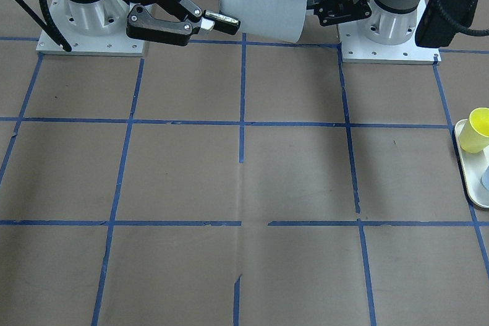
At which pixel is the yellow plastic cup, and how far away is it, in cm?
(483, 127), 94.5 cm
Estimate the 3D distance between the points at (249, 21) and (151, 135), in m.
0.56
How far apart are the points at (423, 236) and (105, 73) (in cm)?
80.4
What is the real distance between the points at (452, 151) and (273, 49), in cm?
49.4
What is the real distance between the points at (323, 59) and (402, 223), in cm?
45.3
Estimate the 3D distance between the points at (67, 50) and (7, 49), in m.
0.15
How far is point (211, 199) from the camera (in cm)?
87.2
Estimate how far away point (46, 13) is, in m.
1.10
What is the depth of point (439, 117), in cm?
99.8
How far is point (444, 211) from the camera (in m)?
0.88
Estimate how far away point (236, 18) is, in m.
0.43
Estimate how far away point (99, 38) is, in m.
1.05
